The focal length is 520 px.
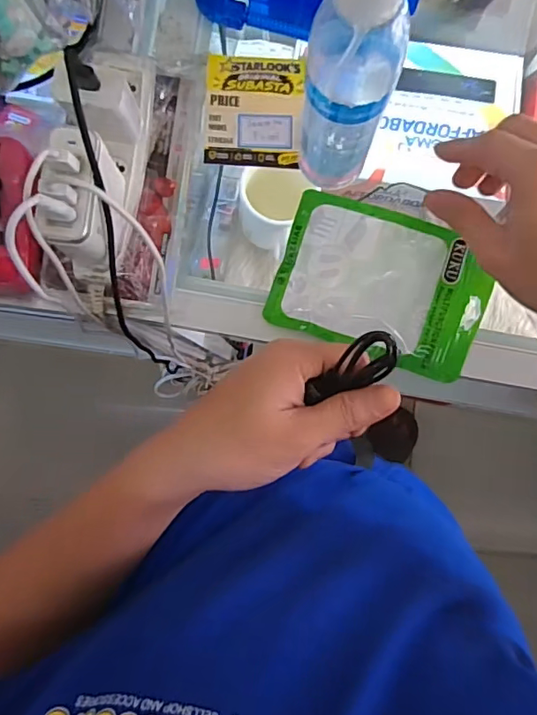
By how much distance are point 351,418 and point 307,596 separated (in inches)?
3.85

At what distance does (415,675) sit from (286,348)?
16.5cm

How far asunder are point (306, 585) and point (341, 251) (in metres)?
0.219

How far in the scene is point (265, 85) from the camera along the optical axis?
0.379m

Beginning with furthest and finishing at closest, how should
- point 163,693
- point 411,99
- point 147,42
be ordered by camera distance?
point 411,99 → point 147,42 → point 163,693

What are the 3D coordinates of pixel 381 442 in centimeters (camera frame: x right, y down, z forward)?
(29.0, 21.9, 133.9)

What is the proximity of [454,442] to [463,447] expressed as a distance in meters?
0.025

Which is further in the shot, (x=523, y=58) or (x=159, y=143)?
(x=523, y=58)

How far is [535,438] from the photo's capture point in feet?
4.145

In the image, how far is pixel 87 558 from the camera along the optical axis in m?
0.297

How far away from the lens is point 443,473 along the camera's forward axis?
1.389 meters

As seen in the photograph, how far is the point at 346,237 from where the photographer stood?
36.7 centimetres

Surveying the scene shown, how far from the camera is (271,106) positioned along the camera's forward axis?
378 millimetres

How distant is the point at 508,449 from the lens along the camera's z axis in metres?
1.306

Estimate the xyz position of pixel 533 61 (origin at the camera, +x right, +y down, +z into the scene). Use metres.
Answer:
(0.304, -0.340, 0.597)

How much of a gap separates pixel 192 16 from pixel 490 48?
41.0 cm

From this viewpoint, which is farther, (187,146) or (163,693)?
(187,146)

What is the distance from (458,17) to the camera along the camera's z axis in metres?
0.629

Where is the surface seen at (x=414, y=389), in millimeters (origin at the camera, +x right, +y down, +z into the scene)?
(357, 79, 1271)

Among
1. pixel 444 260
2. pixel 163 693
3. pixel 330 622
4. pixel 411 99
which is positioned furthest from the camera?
pixel 411 99

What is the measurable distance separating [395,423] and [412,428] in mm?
85

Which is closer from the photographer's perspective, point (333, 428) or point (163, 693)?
point (163, 693)

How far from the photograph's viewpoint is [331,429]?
27.5 cm
